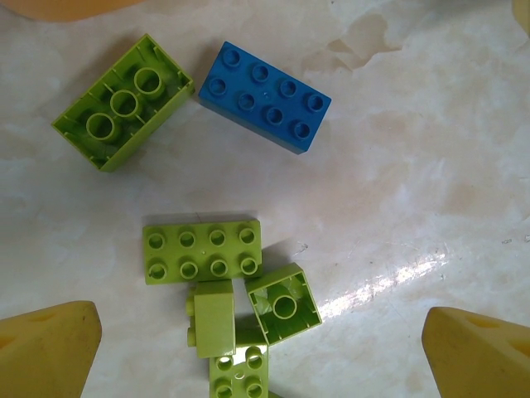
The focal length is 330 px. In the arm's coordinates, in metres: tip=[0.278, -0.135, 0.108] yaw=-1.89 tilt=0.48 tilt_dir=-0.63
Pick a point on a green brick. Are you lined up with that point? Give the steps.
Green brick: pixel (138, 93)
Going straight down, the gripper lands at: (237, 264)
Gap right in the image ≈ -0.051 m
Gap up in the image ≈ 0.088 m
Image right, in the arm's axes = (cos(yaw), sin(yaw)) = (cos(-1.89), sin(-1.89)) = (-0.314, -0.949)
Image up, in the arm's axes = (-sin(yaw), cos(yaw)) = (0.949, -0.314)
Move = gap right * image right + gap up * image up = -0.051 * (-0.314, -0.949) + 0.088 * (0.949, -0.314) = (0.100, 0.021) m
New position = tip + move = (0.278, -0.135) + (0.100, 0.021) = (0.378, -0.114) m
Distance to move = sqrt(0.100^2 + 0.021^2) = 0.102 m
Lined up (within 0.02 m)? 0.102 >= 0.02, so no
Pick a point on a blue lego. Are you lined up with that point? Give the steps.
Blue lego: pixel (251, 93)
Going straight down, the gripper lands at: (237, 264)
Gap right in the image ≈ 0.006 m
Gap up in the image ≈ 0.088 m
Image right, in the arm's axes = (cos(yaw), sin(yaw)) = (cos(-1.89), sin(-1.89)) = (-0.314, -0.949)
Image up, in the arm's axes = (-sin(yaw), cos(yaw)) = (0.949, -0.314)
Move = gap right * image right + gap up * image up = 0.006 * (-0.314, -0.949) + 0.088 * (0.949, -0.314) = (0.082, -0.033) m
New position = tip + move = (0.278, -0.135) + (0.082, -0.033) = (0.360, -0.168) m
Distance to move = sqrt(0.082^2 + (-0.033)^2) = 0.088 m
Lined up (within 0.02 m)? 0.088 >= 0.02, so no
